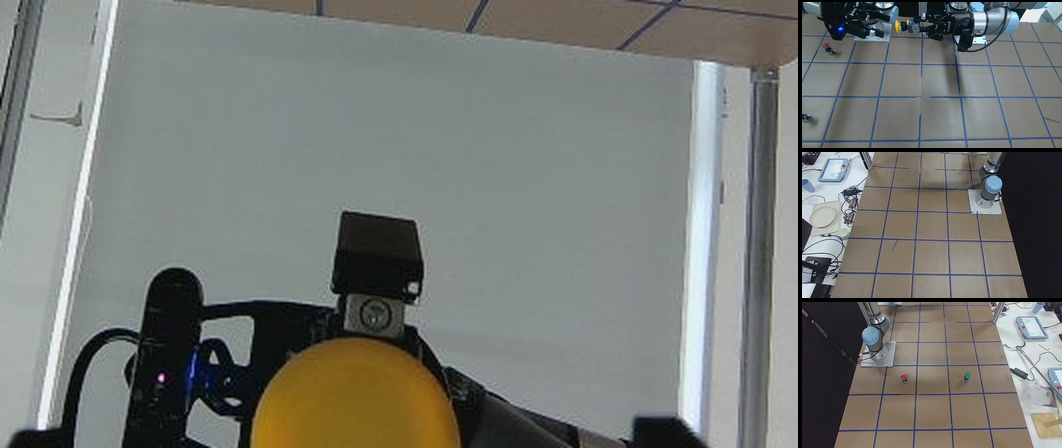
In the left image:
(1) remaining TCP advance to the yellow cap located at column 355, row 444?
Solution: 11 centimeters.
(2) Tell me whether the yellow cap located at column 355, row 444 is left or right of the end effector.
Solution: Right.
